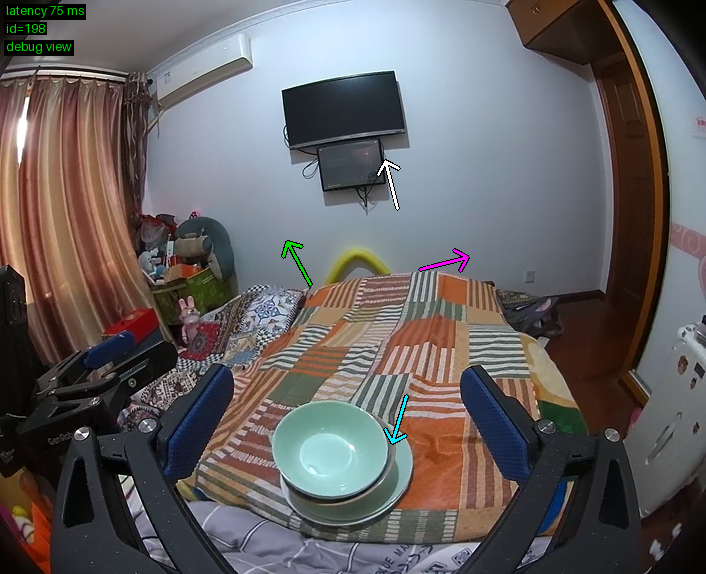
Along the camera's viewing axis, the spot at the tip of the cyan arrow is 31 cm out.
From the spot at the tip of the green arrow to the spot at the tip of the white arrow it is 85 cm.
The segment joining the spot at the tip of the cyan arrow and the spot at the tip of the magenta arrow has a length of 165 cm.
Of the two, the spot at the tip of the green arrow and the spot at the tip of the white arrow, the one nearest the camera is the spot at the tip of the white arrow.
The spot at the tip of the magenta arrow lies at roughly 170 cm from the camera.
